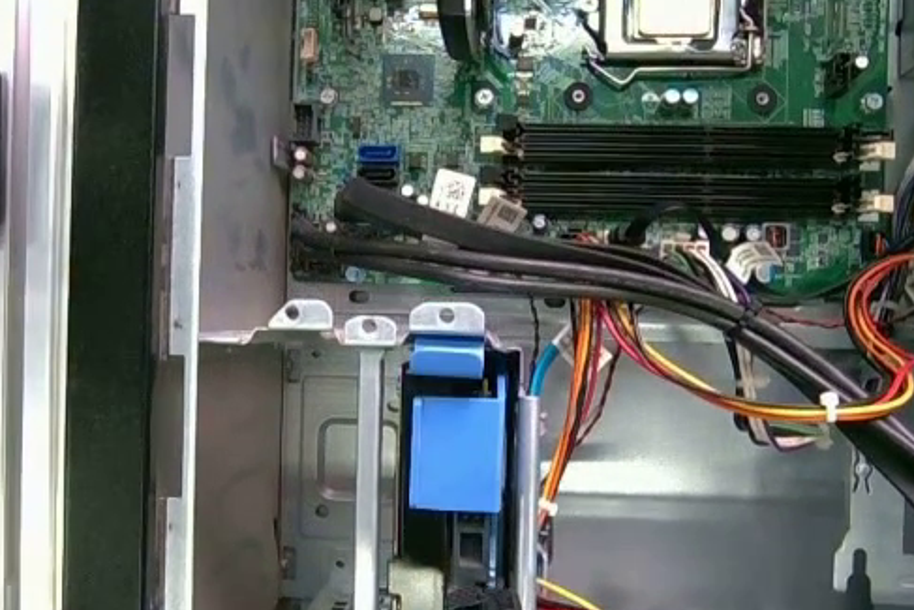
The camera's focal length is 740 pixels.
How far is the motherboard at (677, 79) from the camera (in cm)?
30.7
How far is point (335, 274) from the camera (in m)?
0.315
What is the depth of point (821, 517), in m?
0.318
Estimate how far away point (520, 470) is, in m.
0.181
